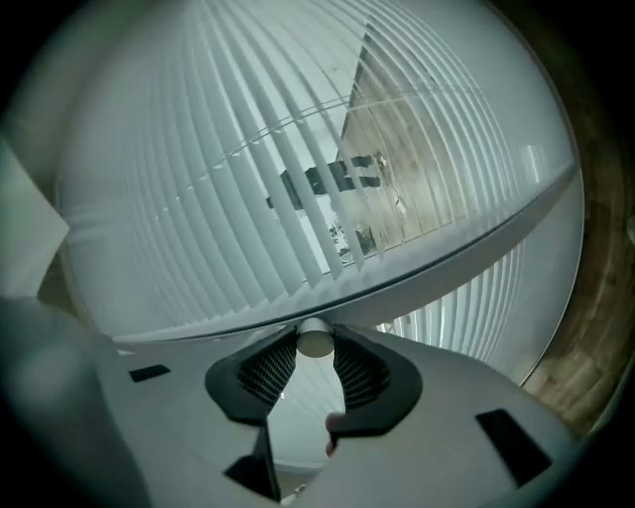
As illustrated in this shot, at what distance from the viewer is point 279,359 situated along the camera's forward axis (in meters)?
0.087

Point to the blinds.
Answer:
(228,179)

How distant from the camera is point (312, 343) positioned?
0.348 feet

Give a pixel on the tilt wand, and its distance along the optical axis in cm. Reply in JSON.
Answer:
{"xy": [315, 337], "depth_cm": 10.6}
